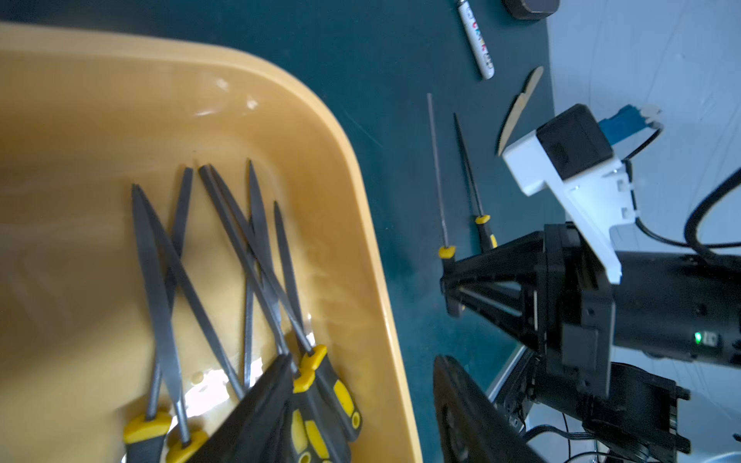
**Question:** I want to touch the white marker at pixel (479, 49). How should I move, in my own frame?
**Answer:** Right 5.0 in, up 4.8 in, forward 11.1 in.

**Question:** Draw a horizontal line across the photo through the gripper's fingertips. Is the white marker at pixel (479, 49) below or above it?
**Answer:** Above.

